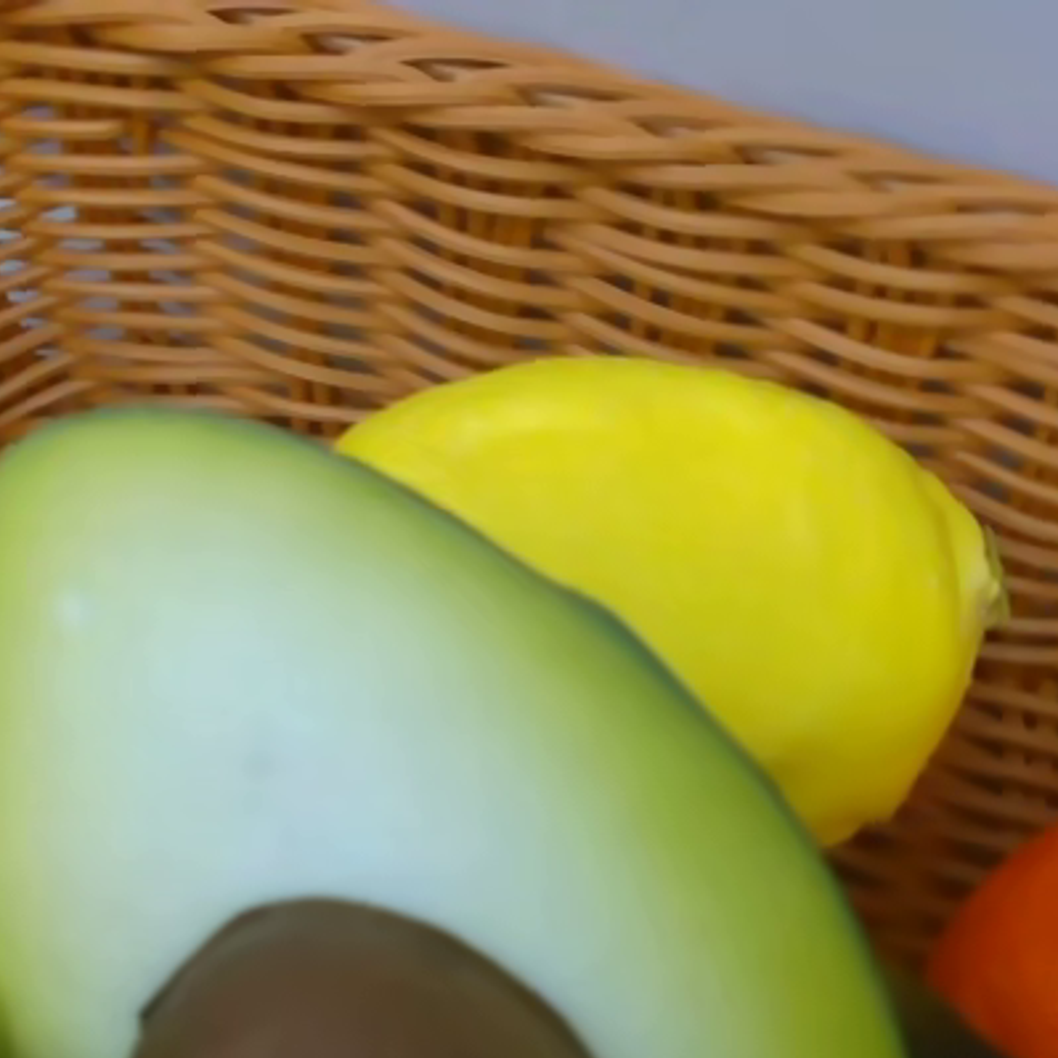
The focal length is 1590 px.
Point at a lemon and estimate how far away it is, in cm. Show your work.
Location: (711, 571)
Endpoints: (517, 365), (950, 719)
Size in the image = √((950 − 517)² + (719 − 365)²) = 559 px
True size ≈ 5.8 cm
Depth = focal length × true size ÷ size in the image = 1590 × 5.8 ÷ 559 = 16.5 cm
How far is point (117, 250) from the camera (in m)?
0.22
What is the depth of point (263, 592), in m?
0.09
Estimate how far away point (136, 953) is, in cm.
9.1
